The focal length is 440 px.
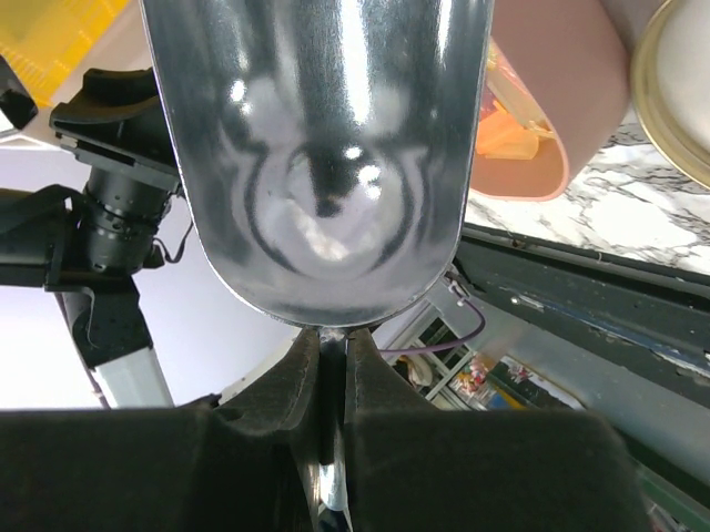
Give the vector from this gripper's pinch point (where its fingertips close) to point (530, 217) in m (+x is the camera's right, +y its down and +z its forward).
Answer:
(0.125, -0.055, 0.151)

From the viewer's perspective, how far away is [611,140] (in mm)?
186

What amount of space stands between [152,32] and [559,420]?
3.31 inches

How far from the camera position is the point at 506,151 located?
0.698 ft

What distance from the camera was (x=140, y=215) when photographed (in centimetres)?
34.8

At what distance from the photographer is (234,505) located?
0.121ft

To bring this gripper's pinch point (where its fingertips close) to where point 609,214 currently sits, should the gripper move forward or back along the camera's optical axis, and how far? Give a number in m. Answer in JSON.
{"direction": "forward", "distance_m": 0.080}

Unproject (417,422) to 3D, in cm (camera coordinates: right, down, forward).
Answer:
(0.5, 1.2, 3.3)

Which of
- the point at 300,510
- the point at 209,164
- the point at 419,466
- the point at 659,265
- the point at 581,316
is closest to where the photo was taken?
the point at 419,466

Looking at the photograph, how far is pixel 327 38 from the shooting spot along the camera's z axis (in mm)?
74

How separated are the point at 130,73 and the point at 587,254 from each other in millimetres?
364

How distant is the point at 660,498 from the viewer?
0.507 m

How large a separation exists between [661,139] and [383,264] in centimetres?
12.2

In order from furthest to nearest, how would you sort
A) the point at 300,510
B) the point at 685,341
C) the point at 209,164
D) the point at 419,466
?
the point at 685,341, the point at 209,164, the point at 300,510, the point at 419,466

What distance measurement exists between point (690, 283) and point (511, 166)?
4.52 inches

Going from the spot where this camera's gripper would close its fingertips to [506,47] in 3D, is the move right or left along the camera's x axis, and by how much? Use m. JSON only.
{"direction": "right", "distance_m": 0.049}

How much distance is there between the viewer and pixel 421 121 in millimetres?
86

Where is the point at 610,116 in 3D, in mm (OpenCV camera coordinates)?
(83, -50, 142)

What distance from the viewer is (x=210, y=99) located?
82 mm

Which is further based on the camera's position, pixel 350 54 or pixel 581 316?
pixel 581 316

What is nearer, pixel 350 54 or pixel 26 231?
pixel 350 54

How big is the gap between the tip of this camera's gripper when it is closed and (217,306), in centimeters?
74.3

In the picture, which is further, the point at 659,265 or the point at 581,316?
the point at 581,316

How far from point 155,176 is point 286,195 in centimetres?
26.2

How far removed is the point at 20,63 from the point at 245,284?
0.584m

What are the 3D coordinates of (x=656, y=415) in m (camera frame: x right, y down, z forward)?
(0.286, 0.141, 0.413)

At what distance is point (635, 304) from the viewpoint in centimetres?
28.7
